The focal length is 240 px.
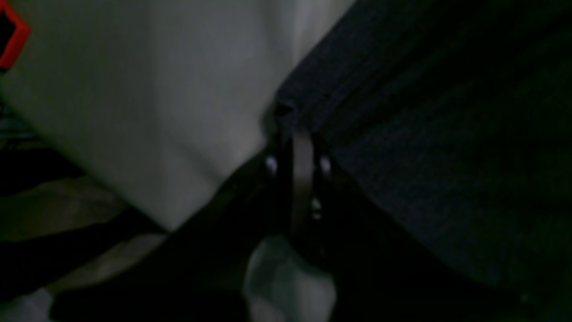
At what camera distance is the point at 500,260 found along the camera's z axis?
0.361 ft

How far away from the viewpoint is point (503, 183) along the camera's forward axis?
0.355ft

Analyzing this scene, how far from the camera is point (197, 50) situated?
4.65 inches

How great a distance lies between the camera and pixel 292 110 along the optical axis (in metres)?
0.112

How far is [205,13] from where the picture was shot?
4.58 inches

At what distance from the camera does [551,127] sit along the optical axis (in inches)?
4.11

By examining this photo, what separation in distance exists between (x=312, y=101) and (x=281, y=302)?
10.2 centimetres

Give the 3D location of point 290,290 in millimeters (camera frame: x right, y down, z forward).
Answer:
(0, 64, 123)

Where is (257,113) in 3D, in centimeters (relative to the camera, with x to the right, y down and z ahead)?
(-1.6, -2.4, 11.8)

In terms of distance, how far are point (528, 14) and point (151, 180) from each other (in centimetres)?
19.1

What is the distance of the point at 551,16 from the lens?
0.102 m

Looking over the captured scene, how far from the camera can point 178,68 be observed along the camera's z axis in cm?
12.0

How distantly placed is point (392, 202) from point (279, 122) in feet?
0.210

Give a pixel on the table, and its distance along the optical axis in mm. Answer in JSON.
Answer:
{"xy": [156, 90], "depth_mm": 122}

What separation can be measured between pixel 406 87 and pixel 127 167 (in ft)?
0.471
